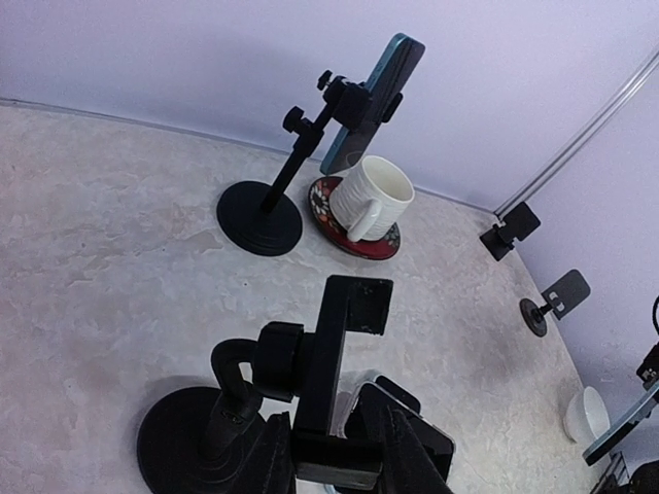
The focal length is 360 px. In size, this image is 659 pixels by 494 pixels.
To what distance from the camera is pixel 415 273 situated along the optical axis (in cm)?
56.0

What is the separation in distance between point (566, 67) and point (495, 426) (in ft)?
2.27

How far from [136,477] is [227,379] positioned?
0.18 meters

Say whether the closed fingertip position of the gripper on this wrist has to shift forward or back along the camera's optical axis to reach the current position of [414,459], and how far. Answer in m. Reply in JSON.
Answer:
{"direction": "back", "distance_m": 0.027}

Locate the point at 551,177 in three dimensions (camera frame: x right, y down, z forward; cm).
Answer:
(59.8, -19.0, 85.1)

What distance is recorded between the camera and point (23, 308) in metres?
0.24

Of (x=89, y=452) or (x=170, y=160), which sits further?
(x=170, y=160)

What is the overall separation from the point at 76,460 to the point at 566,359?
0.87 m

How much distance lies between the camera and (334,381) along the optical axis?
0.320ft

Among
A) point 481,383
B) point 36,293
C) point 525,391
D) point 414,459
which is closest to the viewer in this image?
point 414,459

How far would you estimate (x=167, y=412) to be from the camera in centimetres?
24.6

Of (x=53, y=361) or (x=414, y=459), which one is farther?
(x=53, y=361)

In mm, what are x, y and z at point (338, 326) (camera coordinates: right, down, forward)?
(2, 26, 116)

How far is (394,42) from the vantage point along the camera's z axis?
24.9 centimetres

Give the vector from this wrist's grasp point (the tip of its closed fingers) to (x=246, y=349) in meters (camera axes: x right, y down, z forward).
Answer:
(-0.031, -0.014, 0.031)

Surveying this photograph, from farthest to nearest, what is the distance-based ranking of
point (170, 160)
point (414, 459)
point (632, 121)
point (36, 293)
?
point (632, 121)
point (170, 160)
point (36, 293)
point (414, 459)

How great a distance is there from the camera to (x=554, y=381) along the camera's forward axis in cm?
59.6

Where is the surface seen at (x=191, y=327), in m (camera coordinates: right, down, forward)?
(-0.132, 0.076, 0.321)

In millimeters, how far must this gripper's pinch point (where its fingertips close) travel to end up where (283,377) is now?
22

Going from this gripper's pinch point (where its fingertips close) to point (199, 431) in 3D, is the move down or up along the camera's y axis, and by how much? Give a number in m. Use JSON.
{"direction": "down", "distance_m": 0.091}

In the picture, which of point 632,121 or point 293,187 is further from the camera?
point 632,121

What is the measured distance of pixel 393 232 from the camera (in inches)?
22.34

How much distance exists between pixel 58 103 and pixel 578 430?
0.99 meters

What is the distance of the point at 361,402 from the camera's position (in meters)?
0.33

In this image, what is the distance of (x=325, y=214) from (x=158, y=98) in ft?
0.98

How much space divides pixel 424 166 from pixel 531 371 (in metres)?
0.46

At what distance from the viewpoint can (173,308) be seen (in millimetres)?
323
